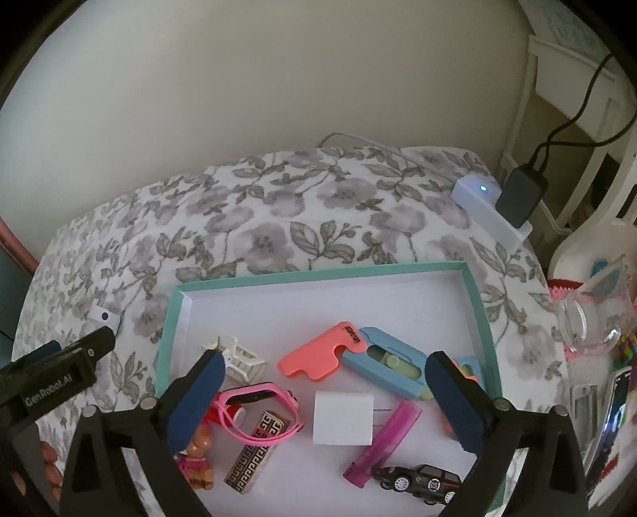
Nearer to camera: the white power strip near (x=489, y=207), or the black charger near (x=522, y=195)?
The black charger.
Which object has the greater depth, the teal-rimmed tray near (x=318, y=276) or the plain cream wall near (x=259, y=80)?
The plain cream wall.
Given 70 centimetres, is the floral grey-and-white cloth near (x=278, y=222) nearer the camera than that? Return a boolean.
True
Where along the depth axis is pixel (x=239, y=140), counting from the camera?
38.8 centimetres.
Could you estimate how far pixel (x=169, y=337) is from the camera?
20.4 centimetres.
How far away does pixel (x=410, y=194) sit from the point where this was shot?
29.5 centimetres.
